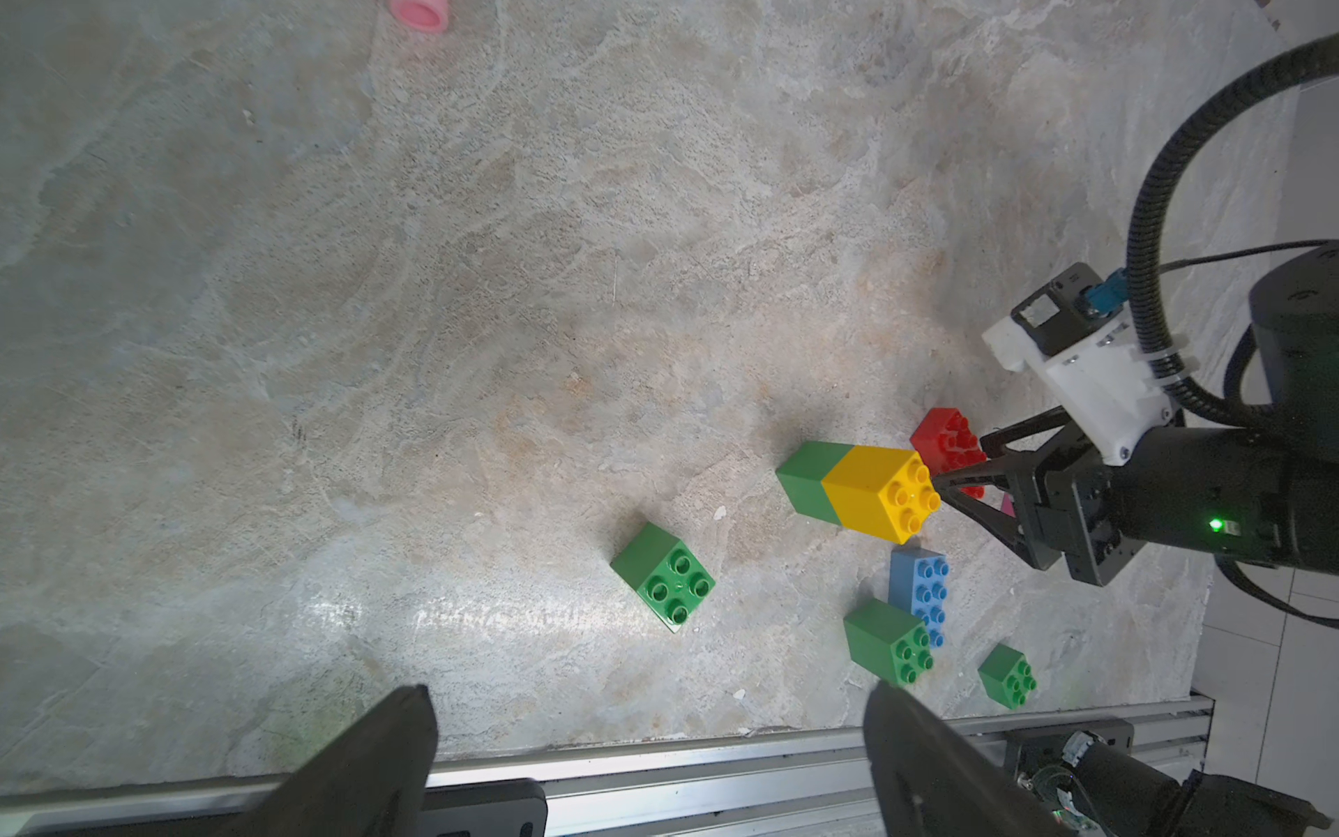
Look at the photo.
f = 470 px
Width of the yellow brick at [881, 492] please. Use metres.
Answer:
0.049
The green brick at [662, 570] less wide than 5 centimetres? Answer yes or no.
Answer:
yes
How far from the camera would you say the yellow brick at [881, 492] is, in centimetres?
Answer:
21.7
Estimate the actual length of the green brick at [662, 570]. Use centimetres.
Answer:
4.3
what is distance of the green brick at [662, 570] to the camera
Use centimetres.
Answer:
21.7
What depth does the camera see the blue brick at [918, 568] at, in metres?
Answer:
0.315
